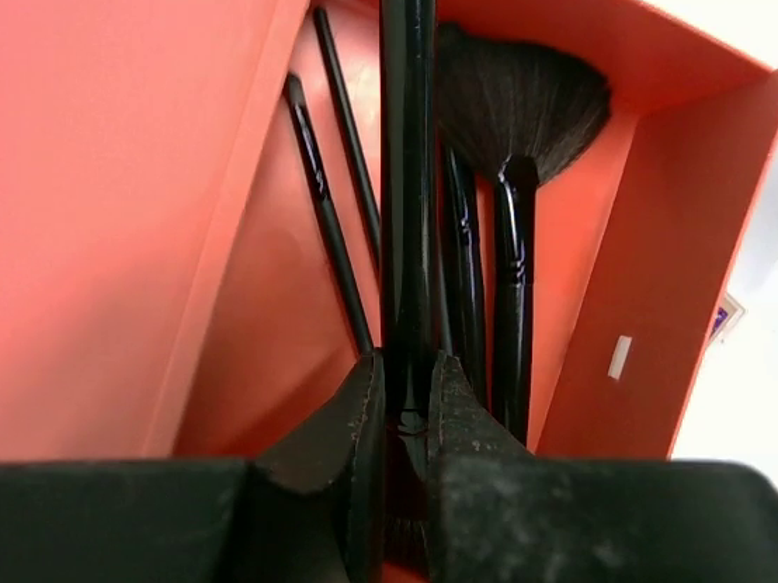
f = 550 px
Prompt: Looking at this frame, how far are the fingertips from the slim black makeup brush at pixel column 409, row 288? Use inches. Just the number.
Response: 1.2

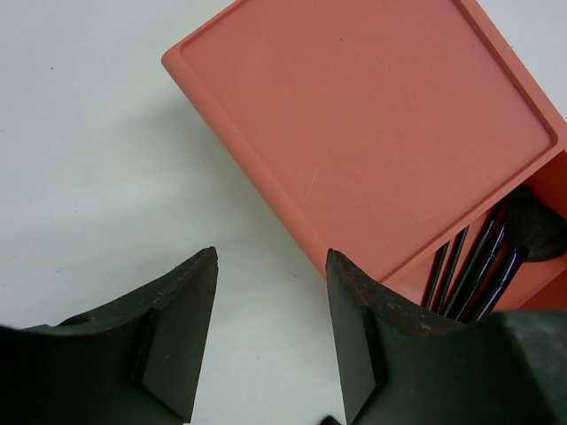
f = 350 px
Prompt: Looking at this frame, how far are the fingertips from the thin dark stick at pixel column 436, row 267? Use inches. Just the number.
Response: 7.7

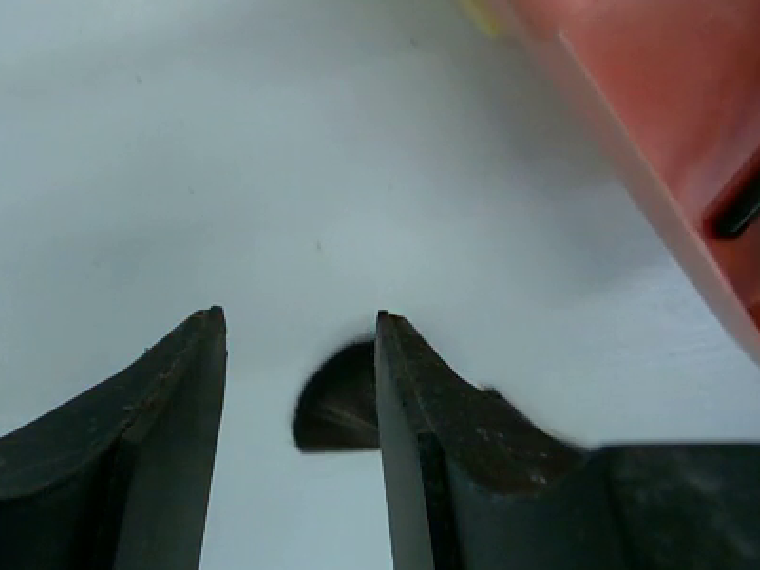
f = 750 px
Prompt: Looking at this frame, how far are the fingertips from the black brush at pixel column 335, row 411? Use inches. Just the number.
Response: 7.7

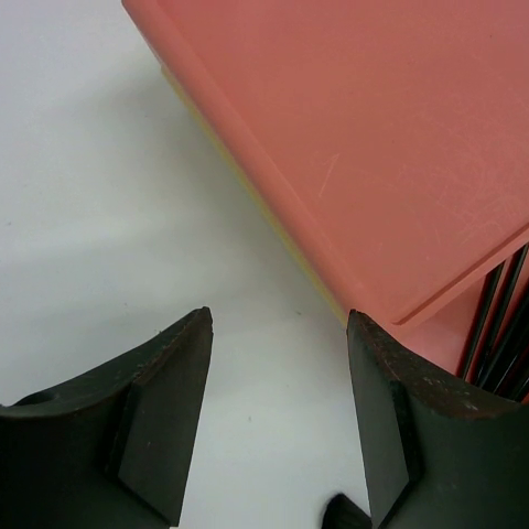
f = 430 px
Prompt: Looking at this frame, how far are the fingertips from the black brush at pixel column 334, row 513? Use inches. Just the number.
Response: 10.7

